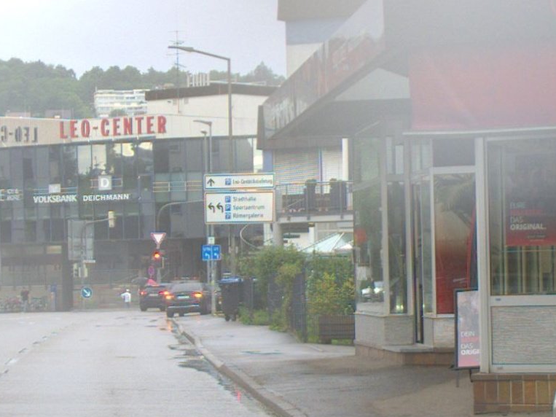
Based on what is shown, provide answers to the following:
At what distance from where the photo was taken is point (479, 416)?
23.2 m

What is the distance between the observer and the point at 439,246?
32.8 meters

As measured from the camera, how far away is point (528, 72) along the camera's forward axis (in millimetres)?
21497

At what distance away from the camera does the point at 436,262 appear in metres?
32.8

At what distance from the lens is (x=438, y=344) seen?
32.8m

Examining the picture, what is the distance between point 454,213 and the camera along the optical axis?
30.8 m

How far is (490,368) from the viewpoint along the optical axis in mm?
26332

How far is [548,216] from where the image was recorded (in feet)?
74.7

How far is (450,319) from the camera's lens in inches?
1227
